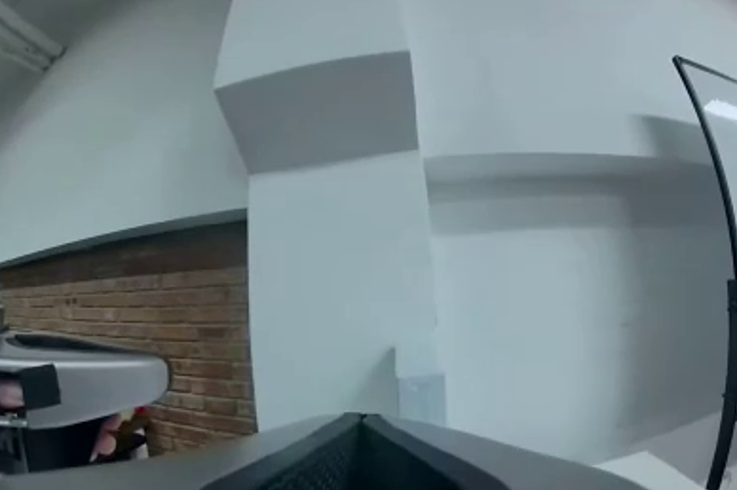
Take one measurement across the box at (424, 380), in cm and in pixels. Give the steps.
Real size ≈ 5.5 cm
Edges: (397, 382), (444, 379)
Size in pixels = √((444 - 397)² + (382 - 379)²) = 47 px
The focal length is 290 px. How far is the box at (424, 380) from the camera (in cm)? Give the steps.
Distance = focal length · real size / size in pixels = 290 · 5.5 / 47 = 33.9 cm
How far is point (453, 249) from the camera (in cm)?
75.5
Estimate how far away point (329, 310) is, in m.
0.596
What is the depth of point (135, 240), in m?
0.898
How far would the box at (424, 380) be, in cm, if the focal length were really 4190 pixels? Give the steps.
Distance = focal length · real size / size in pixels = 4190 · 5.5 / 47 = 490.3 cm
